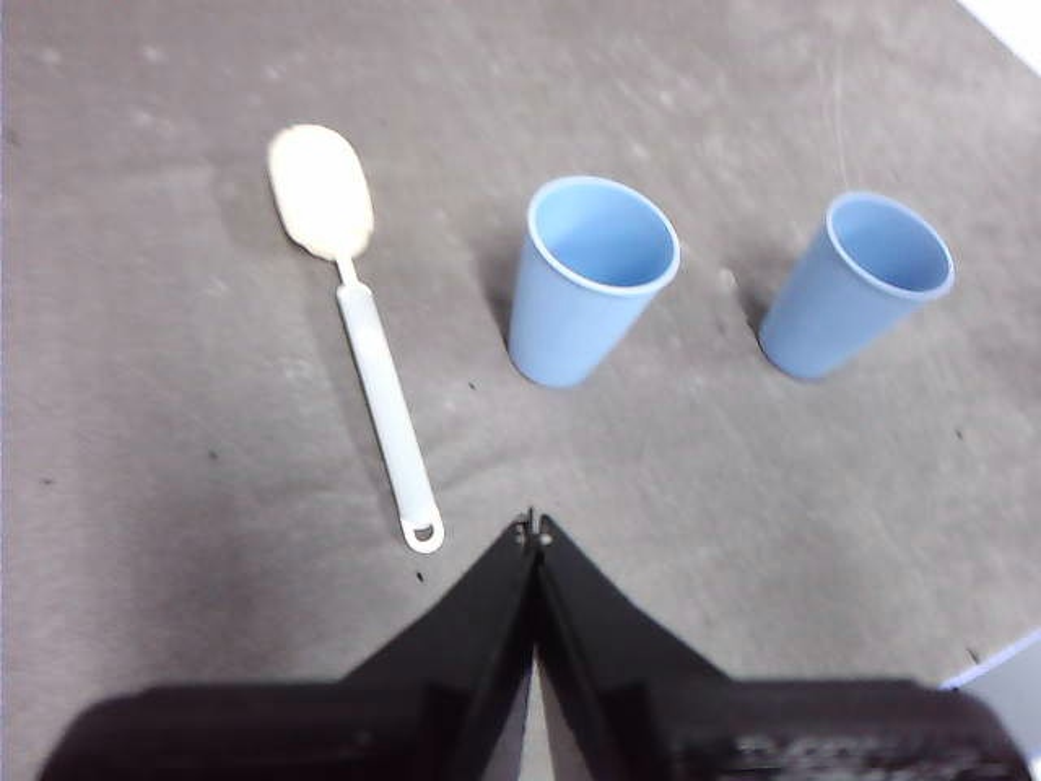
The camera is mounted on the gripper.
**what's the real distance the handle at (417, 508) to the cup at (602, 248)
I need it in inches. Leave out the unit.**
7

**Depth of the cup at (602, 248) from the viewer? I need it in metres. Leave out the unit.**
0.44

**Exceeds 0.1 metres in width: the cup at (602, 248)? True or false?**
false

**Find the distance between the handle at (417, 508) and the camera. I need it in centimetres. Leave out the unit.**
38

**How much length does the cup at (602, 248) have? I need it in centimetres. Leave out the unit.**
12

